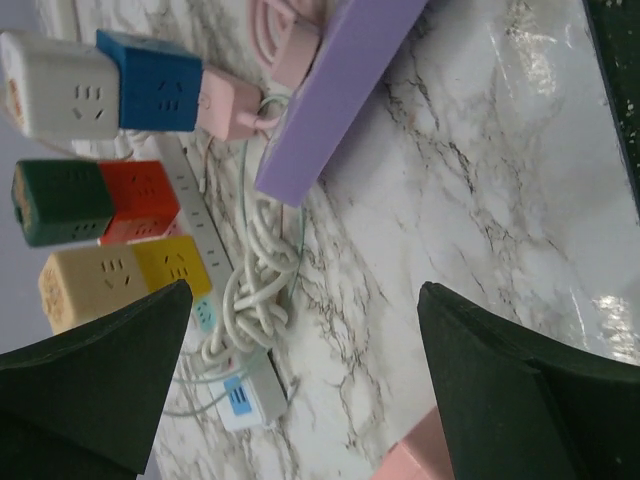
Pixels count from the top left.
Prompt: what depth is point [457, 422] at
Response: 4.3 inches.

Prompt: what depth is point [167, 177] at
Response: 15.0 inches.

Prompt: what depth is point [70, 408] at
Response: 3.1 inches.

